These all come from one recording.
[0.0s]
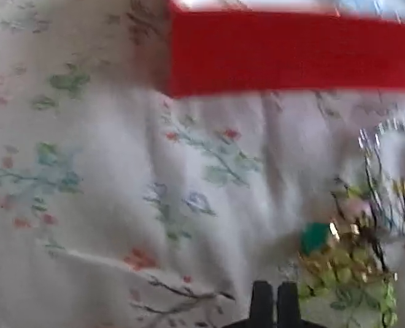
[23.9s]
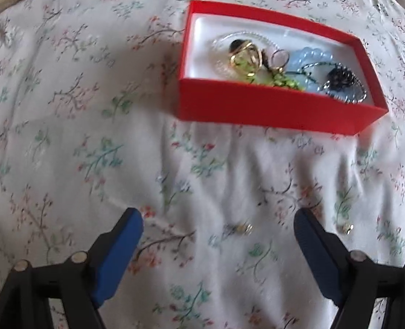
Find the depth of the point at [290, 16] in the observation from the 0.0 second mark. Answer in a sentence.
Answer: Looking through the camera, the point at [290, 16] in the observation from the 0.0 second mark is about 13.7 centimetres away.
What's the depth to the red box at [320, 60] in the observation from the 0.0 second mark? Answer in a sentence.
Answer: The red box at [320, 60] in the observation from the 0.0 second mark sits 16.3 centimetres from the camera.
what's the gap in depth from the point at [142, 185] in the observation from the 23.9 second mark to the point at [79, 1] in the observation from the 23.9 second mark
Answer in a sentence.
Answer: Seen from the camera, the point at [79, 1] in the observation from the 23.9 second mark lies further off than the point at [142, 185] in the observation from the 23.9 second mark by about 6.6 centimetres.
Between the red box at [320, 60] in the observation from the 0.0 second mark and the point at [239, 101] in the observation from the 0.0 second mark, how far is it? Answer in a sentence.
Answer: The distance from the point at [239, 101] in the observation from the 0.0 second mark to the red box at [320, 60] in the observation from the 0.0 second mark is 4.4 centimetres.
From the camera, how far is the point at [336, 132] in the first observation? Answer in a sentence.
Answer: The photo places the point at [336, 132] in the first observation at a depth of 17.5 centimetres.
